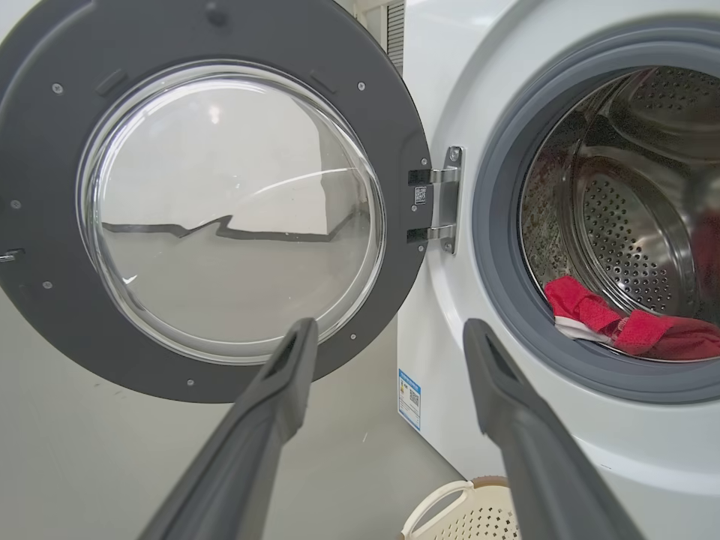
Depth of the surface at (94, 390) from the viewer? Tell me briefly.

79.0cm or so.

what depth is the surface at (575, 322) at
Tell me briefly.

42.7cm from the camera.

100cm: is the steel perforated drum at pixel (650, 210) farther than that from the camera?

no

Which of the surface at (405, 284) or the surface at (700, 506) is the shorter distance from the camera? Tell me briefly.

The closer one is the surface at (700, 506).

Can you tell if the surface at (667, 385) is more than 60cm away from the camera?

no

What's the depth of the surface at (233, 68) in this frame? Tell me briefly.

Approximately 33.0cm.

